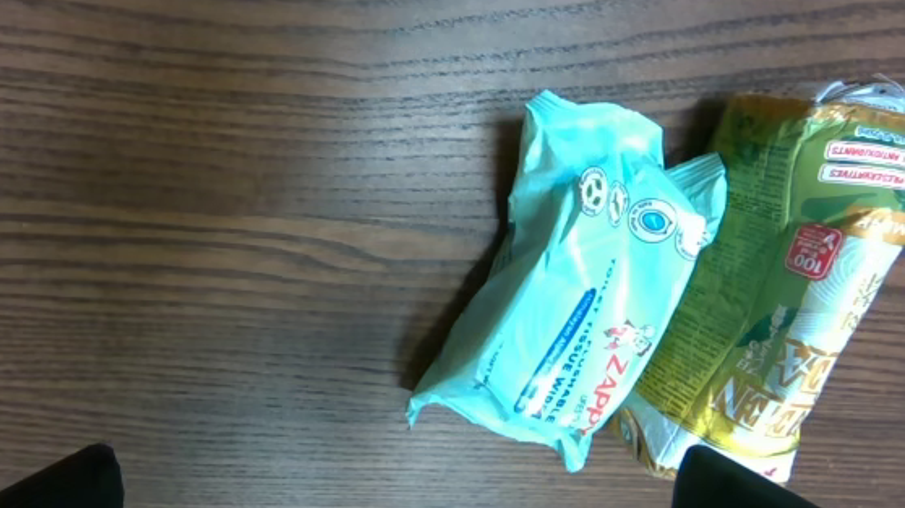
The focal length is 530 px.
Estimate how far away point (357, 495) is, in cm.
22.1
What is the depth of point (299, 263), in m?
0.189
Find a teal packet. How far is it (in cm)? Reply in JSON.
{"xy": [615, 219], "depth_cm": 15.9}
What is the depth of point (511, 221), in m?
0.181
